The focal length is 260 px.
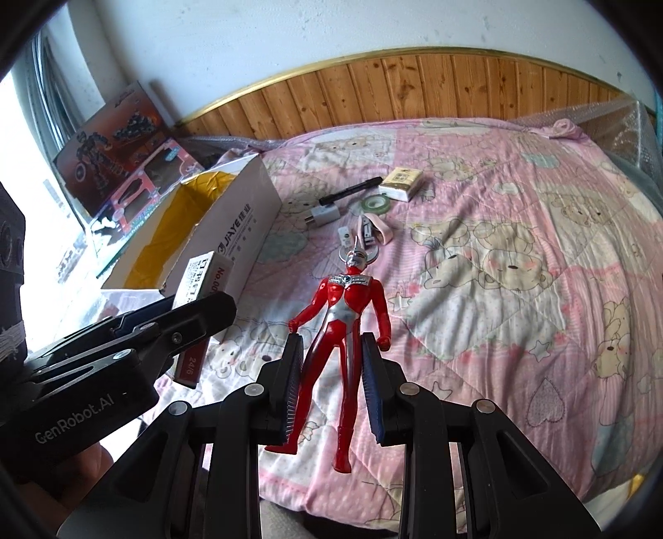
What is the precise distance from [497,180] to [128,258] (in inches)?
27.27

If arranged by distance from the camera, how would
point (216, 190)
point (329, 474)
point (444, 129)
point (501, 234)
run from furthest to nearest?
1. point (444, 129)
2. point (216, 190)
3. point (501, 234)
4. point (329, 474)

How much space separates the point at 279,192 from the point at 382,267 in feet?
1.064

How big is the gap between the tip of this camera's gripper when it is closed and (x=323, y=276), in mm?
214

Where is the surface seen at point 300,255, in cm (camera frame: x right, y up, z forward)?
(-4.1, 2.9, 38.3)

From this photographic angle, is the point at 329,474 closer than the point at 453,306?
Yes

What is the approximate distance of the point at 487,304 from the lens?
9.64 inches

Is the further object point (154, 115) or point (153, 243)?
point (154, 115)

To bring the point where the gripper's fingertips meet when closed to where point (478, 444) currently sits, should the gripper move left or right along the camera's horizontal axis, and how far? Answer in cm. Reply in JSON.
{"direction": "right", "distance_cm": 4.2}

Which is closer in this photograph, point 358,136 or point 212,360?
point 212,360

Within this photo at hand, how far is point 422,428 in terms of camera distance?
0.060m

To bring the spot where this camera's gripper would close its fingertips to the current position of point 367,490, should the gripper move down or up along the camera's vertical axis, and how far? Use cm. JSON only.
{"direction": "down", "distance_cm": 15.5}

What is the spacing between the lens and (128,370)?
53 millimetres

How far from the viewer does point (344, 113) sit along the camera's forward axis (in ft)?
2.071

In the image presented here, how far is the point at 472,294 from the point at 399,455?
0.190 m

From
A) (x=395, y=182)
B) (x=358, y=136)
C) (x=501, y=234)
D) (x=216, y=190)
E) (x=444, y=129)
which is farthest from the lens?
(x=358, y=136)

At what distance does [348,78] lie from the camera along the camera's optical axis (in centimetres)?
54.2

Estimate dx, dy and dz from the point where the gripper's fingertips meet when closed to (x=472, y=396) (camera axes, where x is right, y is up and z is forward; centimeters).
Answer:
(13.4, -7.8, 6.3)

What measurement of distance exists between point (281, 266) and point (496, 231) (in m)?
0.322

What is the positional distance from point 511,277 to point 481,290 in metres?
0.049

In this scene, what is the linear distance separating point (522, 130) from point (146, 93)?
48.65 inches

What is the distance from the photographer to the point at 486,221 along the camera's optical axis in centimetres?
31.8

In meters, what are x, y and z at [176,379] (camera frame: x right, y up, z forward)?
(-0.073, -0.050, 0.100)

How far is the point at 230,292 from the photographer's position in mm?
344

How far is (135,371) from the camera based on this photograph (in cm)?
5.5

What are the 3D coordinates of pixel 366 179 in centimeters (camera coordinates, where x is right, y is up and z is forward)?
(7.6, 18.7, 47.1)

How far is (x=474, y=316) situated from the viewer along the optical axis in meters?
0.242
